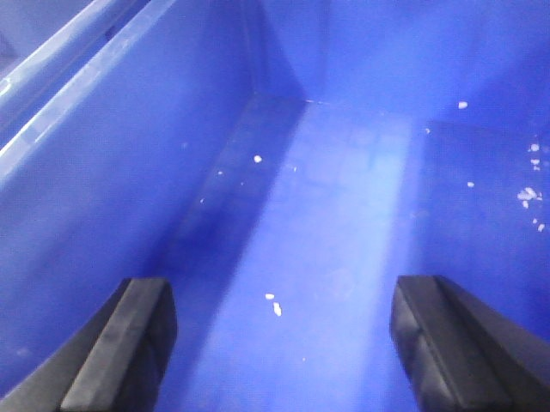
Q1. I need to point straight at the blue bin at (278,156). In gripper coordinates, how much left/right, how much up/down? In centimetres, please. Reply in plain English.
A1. You'd move 0.7cm to the right and 5.0cm down.

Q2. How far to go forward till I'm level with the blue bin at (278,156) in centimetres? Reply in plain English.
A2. Roughly 30.9cm.

